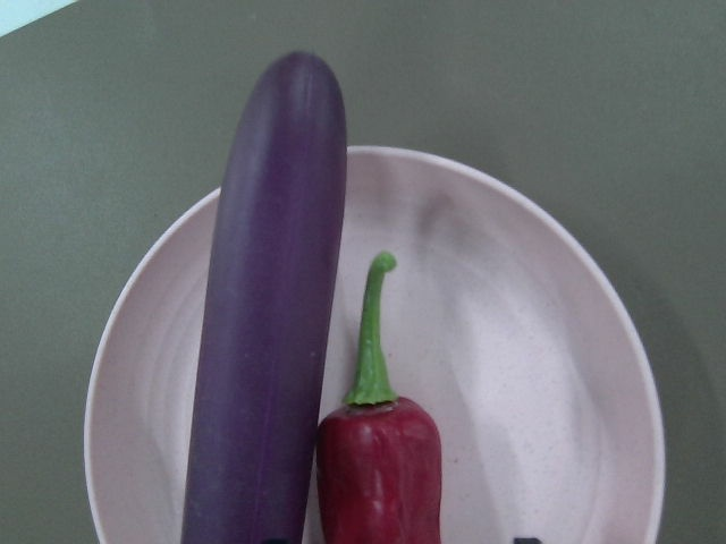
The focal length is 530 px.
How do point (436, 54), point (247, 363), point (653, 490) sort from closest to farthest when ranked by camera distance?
point (247, 363) < point (653, 490) < point (436, 54)

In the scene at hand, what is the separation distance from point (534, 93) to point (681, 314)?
0.313ft

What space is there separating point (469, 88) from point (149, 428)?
0.18 m

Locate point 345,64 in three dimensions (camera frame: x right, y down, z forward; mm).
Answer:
(-7, -86, 216)

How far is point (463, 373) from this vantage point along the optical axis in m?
0.20

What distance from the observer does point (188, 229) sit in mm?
205

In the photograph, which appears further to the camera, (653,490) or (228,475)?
(653,490)

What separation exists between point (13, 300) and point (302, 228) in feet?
0.60

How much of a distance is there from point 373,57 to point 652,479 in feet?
0.59

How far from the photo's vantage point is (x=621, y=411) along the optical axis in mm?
172

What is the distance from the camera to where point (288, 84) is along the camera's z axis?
139 mm

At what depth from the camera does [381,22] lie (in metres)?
0.21

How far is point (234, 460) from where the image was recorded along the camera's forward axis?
13.6cm

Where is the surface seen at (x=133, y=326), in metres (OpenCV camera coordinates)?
(-0.091, 0.021, 0.208)

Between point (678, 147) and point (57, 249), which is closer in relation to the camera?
point (678, 147)

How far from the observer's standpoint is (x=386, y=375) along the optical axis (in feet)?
0.61

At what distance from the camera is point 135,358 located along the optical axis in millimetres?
209

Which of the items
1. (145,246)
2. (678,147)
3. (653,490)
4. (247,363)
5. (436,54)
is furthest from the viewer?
(145,246)

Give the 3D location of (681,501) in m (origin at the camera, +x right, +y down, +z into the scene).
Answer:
(0.109, 0.078, 0.179)

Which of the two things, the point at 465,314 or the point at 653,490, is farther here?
the point at 465,314

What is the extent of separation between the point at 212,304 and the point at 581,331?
0.12 metres

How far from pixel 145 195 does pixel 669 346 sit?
0.22 meters

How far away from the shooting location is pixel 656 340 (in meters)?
0.18
